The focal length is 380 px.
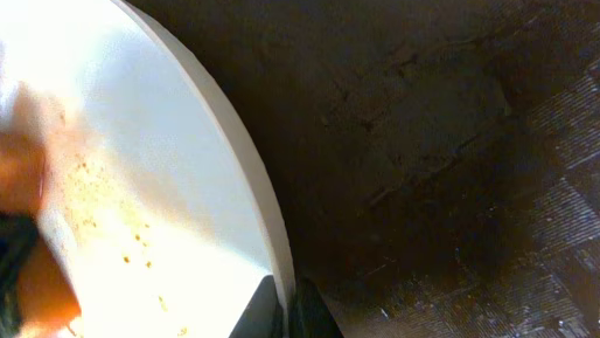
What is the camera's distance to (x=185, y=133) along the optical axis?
0.109 meters

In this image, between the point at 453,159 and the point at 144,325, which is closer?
the point at 453,159

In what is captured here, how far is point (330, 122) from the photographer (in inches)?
3.67

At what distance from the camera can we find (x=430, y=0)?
76 millimetres

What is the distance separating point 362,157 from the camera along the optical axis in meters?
0.091

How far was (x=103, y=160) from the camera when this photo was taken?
0.137 metres

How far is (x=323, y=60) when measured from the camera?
90 millimetres

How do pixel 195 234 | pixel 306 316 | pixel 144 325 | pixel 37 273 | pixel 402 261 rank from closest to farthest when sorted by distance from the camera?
pixel 306 316
pixel 402 261
pixel 195 234
pixel 144 325
pixel 37 273

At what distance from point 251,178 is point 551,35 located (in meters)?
0.068

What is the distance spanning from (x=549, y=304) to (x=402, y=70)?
56mm

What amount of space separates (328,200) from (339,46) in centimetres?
3.8

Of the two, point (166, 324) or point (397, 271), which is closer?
point (397, 271)

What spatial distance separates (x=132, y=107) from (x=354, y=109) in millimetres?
72

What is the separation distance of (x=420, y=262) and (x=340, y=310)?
0.028 meters

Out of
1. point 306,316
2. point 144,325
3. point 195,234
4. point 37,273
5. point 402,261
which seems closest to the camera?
point 306,316

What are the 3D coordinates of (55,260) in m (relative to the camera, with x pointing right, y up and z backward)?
(-0.114, -0.042, -0.173)

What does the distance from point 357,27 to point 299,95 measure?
0.071 ft

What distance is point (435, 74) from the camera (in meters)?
0.079

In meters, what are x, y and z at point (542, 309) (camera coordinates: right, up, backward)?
(0.049, -0.029, -0.079)

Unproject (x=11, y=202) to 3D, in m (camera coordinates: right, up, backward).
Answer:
(-0.126, -0.015, -0.160)

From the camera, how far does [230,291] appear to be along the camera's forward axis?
0.376 feet

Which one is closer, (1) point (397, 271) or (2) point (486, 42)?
(2) point (486, 42)

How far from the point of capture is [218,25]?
10.3cm
